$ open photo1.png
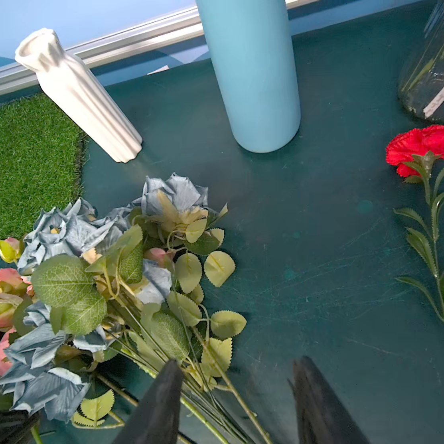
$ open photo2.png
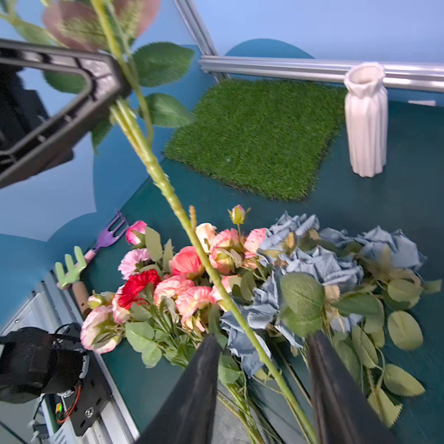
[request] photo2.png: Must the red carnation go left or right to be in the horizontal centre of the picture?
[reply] right
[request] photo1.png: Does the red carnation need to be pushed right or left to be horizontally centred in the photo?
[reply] left
